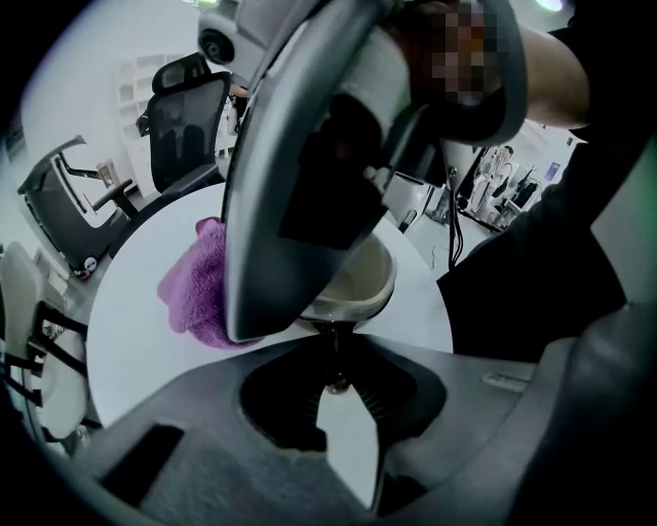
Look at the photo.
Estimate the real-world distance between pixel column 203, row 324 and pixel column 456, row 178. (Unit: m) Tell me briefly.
A string stretched from pixel column 203, row 324 to pixel column 456, row 178 would measure 0.177 metres.
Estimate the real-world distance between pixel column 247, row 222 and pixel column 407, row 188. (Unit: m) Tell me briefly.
A string stretched from pixel column 247, row 222 to pixel column 407, row 188 would measure 0.640 metres.
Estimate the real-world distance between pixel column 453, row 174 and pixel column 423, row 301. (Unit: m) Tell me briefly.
A string stretched from pixel column 453, row 174 to pixel column 423, row 301 would measure 0.157 metres.
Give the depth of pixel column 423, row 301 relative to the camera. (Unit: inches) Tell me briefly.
In camera coordinates, pixel column 423, row 301 has a depth of 7.2 inches.
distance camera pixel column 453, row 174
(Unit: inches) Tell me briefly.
The distance between the lens and pixel column 453, row 174 is 3.2 inches.
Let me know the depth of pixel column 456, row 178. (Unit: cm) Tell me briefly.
The distance between the lens and pixel column 456, row 178 is 8.4 centimetres.
